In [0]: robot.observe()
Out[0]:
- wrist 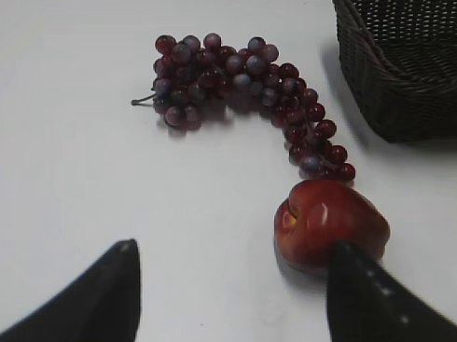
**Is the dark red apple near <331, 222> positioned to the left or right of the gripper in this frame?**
right

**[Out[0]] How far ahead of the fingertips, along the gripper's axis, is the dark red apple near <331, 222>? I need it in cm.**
around 18.8 centimeters

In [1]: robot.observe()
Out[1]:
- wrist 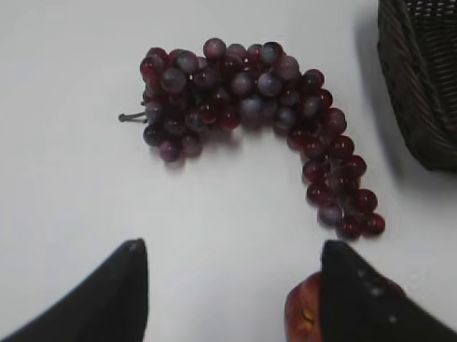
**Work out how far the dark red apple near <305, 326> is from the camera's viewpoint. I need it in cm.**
around 30.2 centimeters

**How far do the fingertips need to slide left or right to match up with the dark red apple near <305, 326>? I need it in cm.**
right 4.9 centimeters

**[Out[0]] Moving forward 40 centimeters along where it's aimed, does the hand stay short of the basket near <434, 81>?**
no

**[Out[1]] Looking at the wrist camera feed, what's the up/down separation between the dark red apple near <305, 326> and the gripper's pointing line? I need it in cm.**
down 14.1 centimeters

